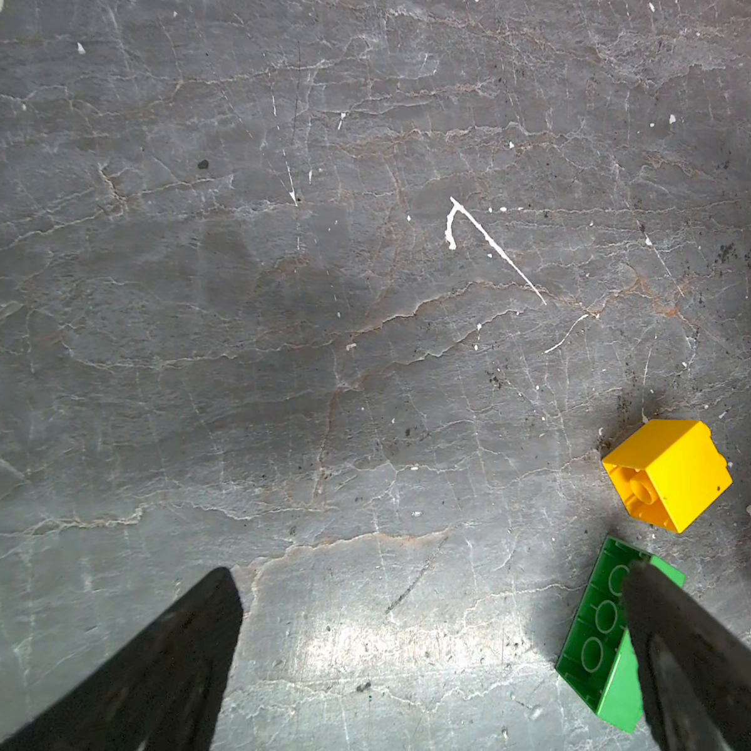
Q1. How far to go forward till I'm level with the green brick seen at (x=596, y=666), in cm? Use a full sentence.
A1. To be level with the green brick seen at (x=596, y=666), the gripper must still advance 4.2 cm.

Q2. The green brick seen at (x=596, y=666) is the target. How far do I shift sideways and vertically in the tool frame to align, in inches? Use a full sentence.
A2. The in-plane displacement from the gripper axis to the green brick seen at (x=596, y=666) amounts to 2.7 in right and 4.0 in down.

